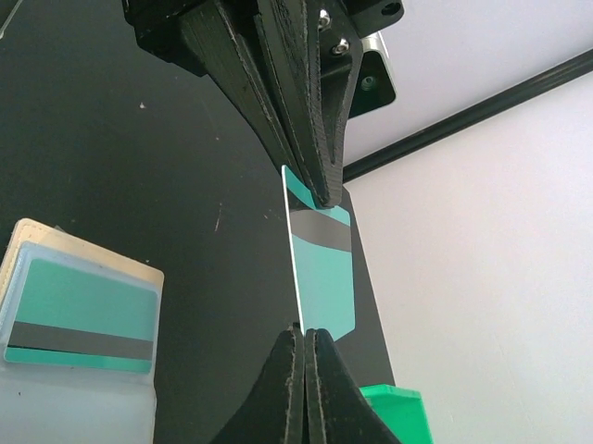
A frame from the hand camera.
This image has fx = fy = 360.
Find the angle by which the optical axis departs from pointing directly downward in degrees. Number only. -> 67
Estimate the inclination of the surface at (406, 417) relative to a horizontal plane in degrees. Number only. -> 87
